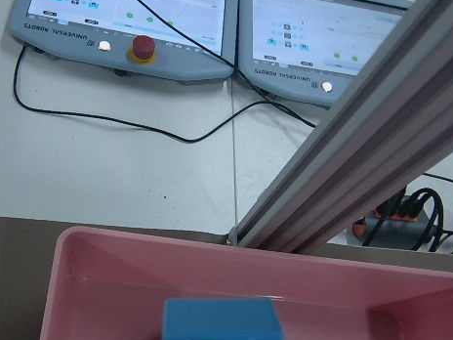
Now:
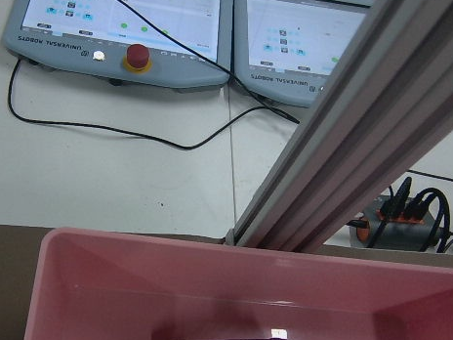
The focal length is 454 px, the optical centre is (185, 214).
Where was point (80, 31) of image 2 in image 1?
[86, 20]
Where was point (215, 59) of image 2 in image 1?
[219, 52]
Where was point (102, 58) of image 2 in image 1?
[107, 48]
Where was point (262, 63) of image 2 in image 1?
[265, 57]
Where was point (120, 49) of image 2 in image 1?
[126, 39]
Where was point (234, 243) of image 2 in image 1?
[237, 242]
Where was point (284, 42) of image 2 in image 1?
[288, 36]
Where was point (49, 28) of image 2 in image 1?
[55, 16]
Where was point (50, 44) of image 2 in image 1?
[56, 32]
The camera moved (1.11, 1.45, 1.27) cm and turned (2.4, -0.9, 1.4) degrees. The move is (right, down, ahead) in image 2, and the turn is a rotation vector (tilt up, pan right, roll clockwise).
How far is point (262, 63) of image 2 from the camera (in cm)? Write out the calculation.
In image 1: (265, 57)
Lens distortion: small
Corrected for the turn = (265, 57) rotated by (-2.4, 0.9, -1.4) degrees = (268, 76)
Disparity in y = 76 - 63 = 13 px
Pixels from centre = 76 - 214 = -138 px
Depth = (focal length · move down - pixels from centre · move ahead) / disparity = (454 · 1.45 - (-138) · 1.27) / 13 = (658.3 - (-175.26)) / 13 = 833.56 / 13 = 64.1 cm
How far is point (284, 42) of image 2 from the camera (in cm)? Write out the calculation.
In image 1: (288, 36)
Lens distortion: small
Corrected for the turn = (288, 36) rotated by (-2.4, 0.9, -1.4) degrees = (290, 55)
Disparity in y = 55 - 42 = 13 px
Pixels from centre = 55 - 214 = -159 px
Depth = (focal length · move down - pixels from centre · move ahead) / disparity = (454 · 1.45 - (-159) · 1.27) / 13 = (658.3 - (-201.93)) / 13 = 860.23 / 13 = 66.2 cm
